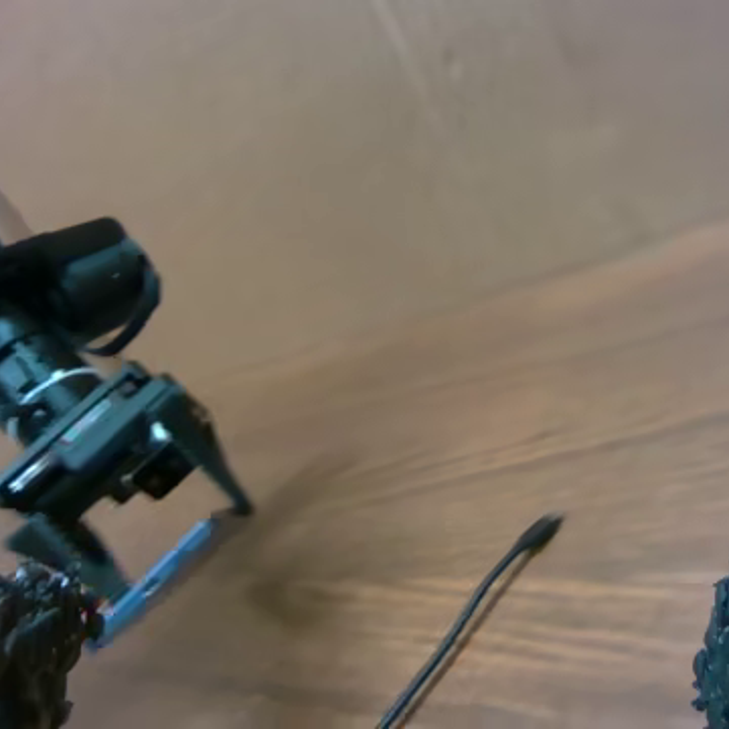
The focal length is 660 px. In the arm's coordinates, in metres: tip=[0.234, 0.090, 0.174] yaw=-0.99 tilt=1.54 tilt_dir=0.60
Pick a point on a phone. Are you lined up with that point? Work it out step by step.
Phone: at (173, 561)
Going straight down, the gripper lands: below the picture
Offset right in the picture ≈ -0.147 m
Offset up in the picture ≈ 0.142 m
Picture right, in the arm's axes = (cos(yaw), sin(yaw)) = (cos(-0.99), sin(-0.99)) = (0.549, -0.836)
Picture up, in the arm's axes = (-sin(yaw), cos(yaw)) = (0.836, 0.549)
Move = offset right * picture right + offset up * picture up = -0.147 * (0.549, -0.836) + 0.142 * (0.836, 0.549) = (0.038, 0.201) m
Target = tip + move = (0.234, 0.090) + (0.038, 0.201) = (0.272, 0.291) m
Length of the move = sqrt(0.038^2 + 0.201^2) = 0.205 m
Lined up (within 0.02 m)? 0.205 >= 0.02, so no
